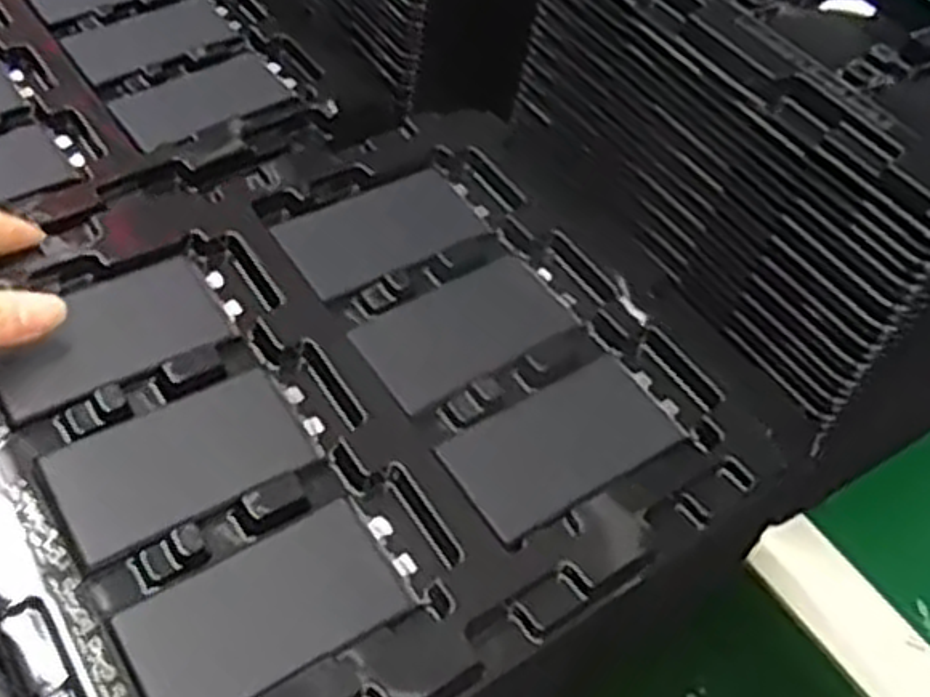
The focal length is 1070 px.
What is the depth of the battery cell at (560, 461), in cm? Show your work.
Endpoints: (469, 499), (646, 391)
Real size ≈ 7.4 cm
Apparent size = √((646 − 469)² + (499 − 391)²) = 207 px
Distance = focal length × real size ÷ apparent size = 1070 × 7.4 ÷ 207 = 38.3 cm
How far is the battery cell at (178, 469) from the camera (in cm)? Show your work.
Endpoints: (60, 517), (290, 407)
Real size ≈ 8.5 cm
Apparent size = √((290 − 60)² + (517 − 407)²) = 255 px
Distance = focal length × real size ÷ apparent size = 1070 × 8.5 ÷ 255 = 35.7 cm
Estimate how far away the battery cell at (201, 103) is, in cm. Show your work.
Endpoints: (124, 129), (276, 74)
Real size ≈ 8.1 cm
Apparent size = √((276 − 124)² + (129 − 74)²) = 162 px
Distance = focal length × real size ÷ apparent size = 1070 × 8.1 ÷ 162 = 53.5 cm
